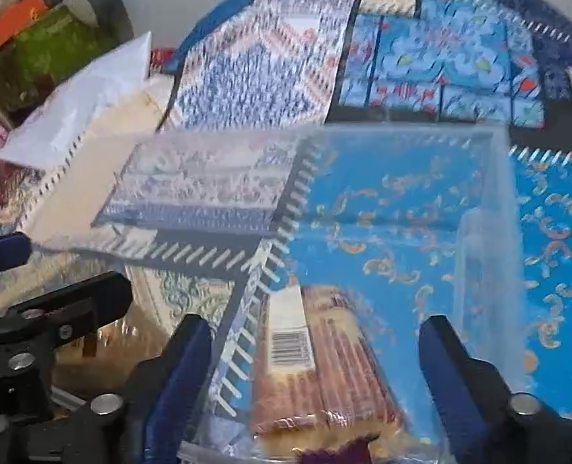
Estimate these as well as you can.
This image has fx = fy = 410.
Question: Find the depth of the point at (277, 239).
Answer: Around 0.254 meters.

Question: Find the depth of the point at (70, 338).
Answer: Around 0.117 meters.

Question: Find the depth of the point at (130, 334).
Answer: Around 0.183 meters.

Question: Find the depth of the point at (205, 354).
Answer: Around 0.109 meters.

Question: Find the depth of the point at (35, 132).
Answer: Around 0.829 meters.

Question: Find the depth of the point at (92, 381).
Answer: Around 0.169 meters.

